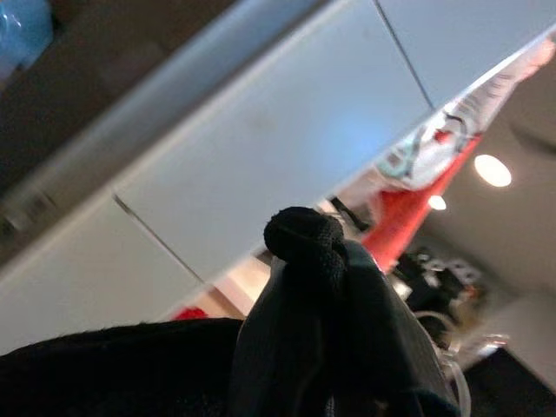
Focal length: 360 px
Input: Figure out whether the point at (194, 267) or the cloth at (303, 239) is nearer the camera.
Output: the cloth at (303, 239)
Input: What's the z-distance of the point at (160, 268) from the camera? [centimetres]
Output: approximately 34.9 cm
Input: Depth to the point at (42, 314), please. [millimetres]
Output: approximately 338 mm
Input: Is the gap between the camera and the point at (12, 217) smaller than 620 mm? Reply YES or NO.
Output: YES
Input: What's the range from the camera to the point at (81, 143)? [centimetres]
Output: approximately 27.4 cm
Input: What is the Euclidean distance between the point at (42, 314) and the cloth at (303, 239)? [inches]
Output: approximately 14.4 in
